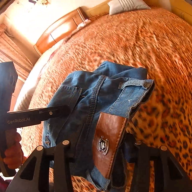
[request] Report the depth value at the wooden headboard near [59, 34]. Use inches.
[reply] 60.2
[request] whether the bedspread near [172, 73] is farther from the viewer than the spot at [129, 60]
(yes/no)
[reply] No
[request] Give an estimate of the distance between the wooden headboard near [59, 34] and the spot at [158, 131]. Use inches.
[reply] 87.3
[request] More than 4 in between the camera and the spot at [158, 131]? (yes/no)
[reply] Yes
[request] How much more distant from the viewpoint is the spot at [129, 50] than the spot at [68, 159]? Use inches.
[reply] 8.9
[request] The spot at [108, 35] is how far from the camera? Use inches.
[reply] 16.8
